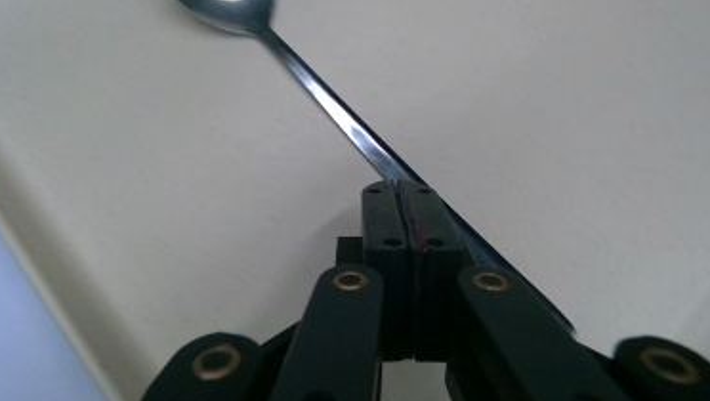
Find the depth of the point at [237, 197]. I need it in inches. Answer: 4.9 inches
Which is closer to the camera if you compare the point at [705, 56] and the point at [630, 295]? Answer: The point at [630, 295]
Quick one: the point at [646, 54] or the point at [20, 317], which is farther out from the camera? Answer: The point at [646, 54]
Now find how far the point at [705, 56] is from the point at [20, 317]. I need it in inches. Answer: 9.0 inches
From this vantage point, how far off is the point at [375, 115]? I need it in inches. Answer: 5.2 inches
the depth at the point at [367, 167]? I need it in inches. Answer: 5.0 inches
I'm wondering how far the point at [375, 115] is from the point at [646, 54]. I need it in inches. Answer: 3.8 inches
Kindly provide the distance between the point at [367, 167] and the point at [630, 295]. I need it in inches. Answer: 3.2 inches
